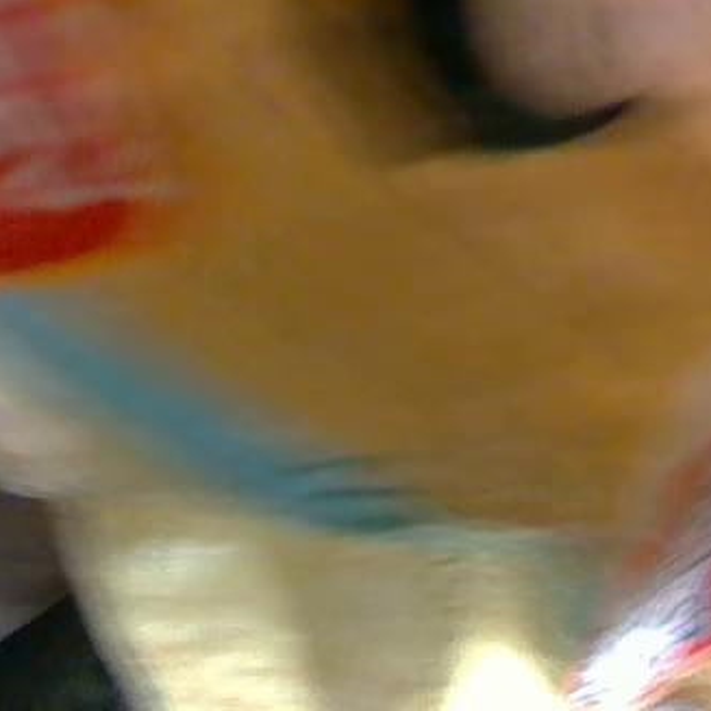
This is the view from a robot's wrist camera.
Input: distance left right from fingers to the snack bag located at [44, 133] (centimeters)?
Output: That's 3.7 centimeters left.
